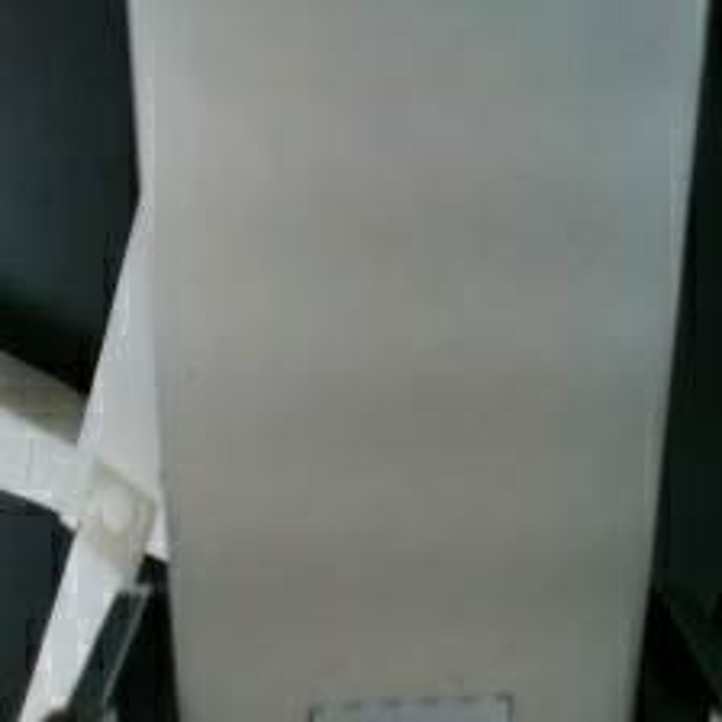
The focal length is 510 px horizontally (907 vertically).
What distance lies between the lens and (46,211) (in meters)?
0.232

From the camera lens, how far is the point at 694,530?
0.921 feet

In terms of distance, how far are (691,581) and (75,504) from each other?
0.316 meters

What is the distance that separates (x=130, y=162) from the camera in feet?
0.759

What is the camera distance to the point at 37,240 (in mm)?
234

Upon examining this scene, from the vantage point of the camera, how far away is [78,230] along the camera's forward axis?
234 millimetres

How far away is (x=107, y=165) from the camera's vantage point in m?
0.231

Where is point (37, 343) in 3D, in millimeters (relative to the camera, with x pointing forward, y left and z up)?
(241, 155, 3)

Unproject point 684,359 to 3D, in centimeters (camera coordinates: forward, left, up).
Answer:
(26.2, -16.3, -0.1)

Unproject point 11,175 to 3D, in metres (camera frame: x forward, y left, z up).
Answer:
(0.228, 0.159, 0.045)

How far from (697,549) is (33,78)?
35.8 cm

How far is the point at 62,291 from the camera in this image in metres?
0.238

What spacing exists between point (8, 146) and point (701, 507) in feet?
1.180

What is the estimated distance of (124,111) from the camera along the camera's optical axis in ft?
0.745

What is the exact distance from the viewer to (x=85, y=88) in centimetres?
22.5

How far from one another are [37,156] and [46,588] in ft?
0.399
